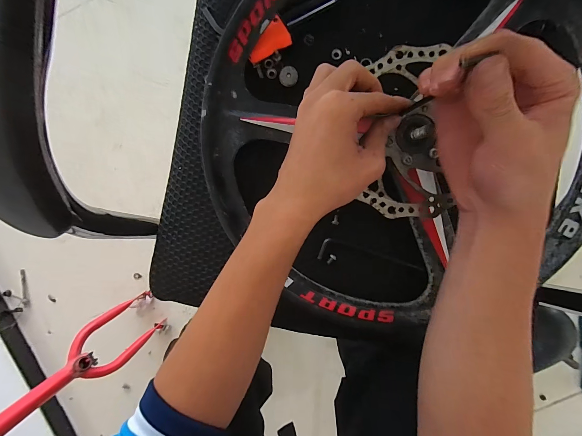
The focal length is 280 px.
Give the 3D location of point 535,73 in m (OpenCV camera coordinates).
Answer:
(0.136, -0.081, 0.159)

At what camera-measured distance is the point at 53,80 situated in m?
0.698

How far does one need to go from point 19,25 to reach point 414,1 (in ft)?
1.358

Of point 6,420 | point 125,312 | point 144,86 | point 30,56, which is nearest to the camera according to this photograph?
point 30,56

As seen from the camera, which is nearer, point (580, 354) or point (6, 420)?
point (6, 420)

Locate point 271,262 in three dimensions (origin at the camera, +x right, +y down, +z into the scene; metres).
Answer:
(-0.015, 0.034, 0.211)

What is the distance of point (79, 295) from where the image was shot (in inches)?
31.87

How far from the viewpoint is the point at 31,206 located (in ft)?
0.534

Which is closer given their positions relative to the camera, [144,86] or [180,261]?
[180,261]

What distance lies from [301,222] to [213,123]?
0.157 m

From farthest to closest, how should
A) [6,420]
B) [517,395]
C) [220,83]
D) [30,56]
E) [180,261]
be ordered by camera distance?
1. [6,420]
2. [180,261]
3. [220,83]
4. [517,395]
5. [30,56]

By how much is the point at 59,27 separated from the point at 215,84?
777 millimetres

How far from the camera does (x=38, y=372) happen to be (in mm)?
784

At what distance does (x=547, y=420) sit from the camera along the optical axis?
0.946 metres

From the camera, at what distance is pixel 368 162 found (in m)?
0.214

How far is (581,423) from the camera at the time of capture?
3.002 feet

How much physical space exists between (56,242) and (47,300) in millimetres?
178

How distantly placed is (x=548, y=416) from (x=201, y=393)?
4.213 feet

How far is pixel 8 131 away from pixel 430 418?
35.2 centimetres

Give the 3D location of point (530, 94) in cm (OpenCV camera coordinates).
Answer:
(14.0, -7.2, 16.6)

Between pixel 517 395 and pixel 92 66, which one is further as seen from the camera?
pixel 92 66

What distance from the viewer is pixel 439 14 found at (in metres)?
0.360

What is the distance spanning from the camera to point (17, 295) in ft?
2.623
